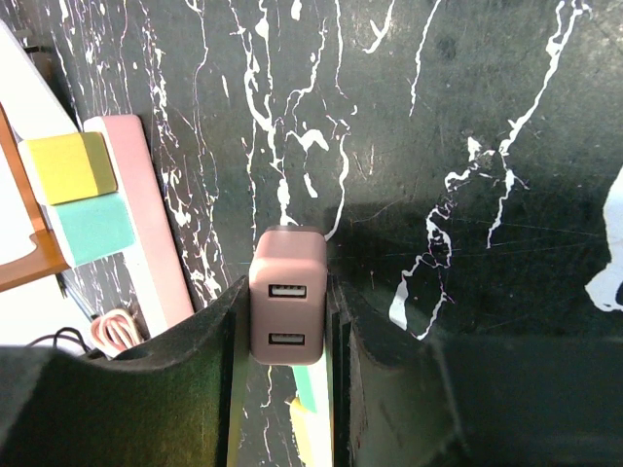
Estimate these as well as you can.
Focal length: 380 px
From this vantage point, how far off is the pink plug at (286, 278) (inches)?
Depth: 4.9 inches.
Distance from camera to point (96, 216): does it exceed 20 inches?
nope
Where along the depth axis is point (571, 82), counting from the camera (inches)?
I'd say 3.6 inches.
